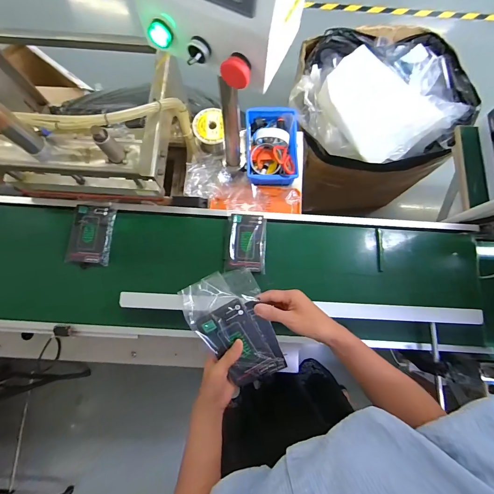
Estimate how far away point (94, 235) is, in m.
0.654
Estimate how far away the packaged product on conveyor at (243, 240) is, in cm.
67.1
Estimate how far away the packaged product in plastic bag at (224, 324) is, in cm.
45.4
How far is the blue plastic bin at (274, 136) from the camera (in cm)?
78.2
